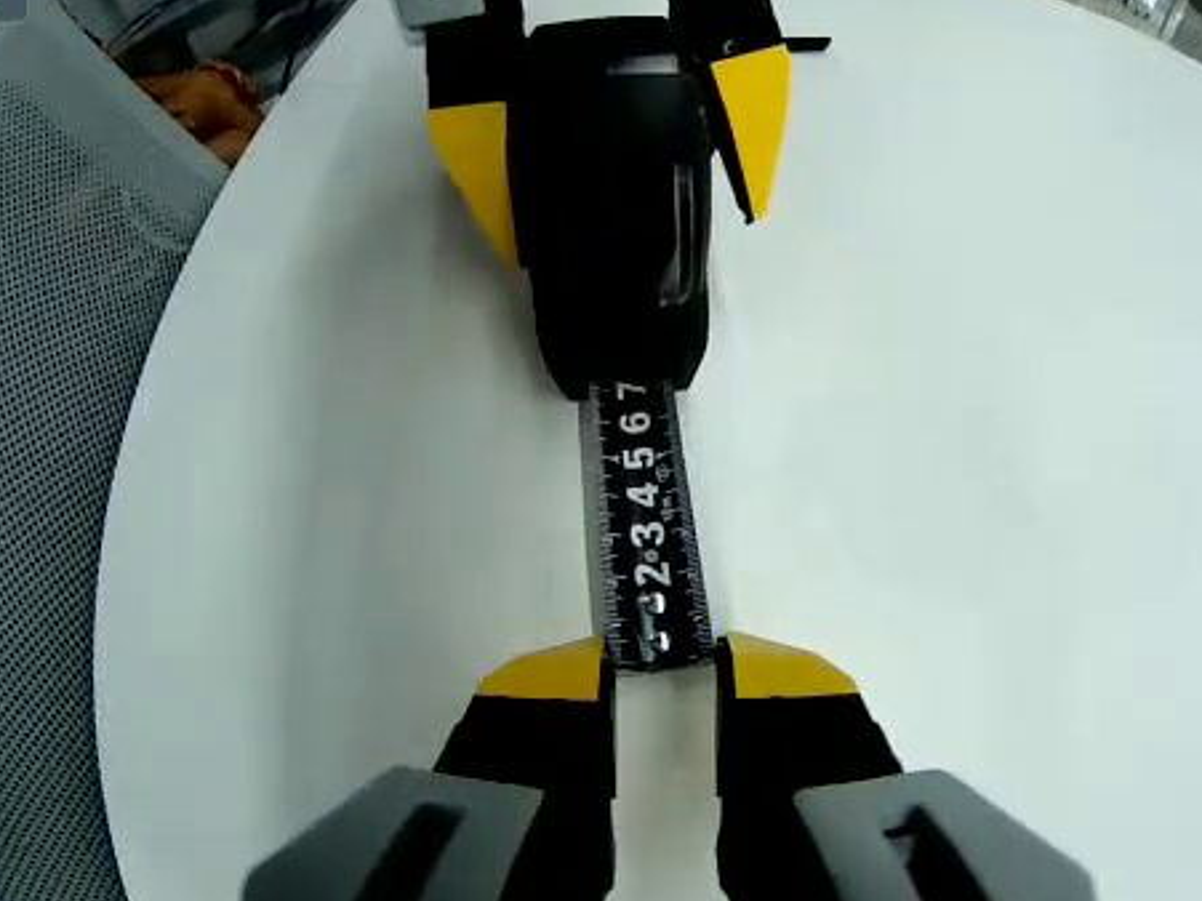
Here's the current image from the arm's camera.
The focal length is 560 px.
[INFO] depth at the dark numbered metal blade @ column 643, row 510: 13.2cm.
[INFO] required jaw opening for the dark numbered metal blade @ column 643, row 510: 2.3cm.
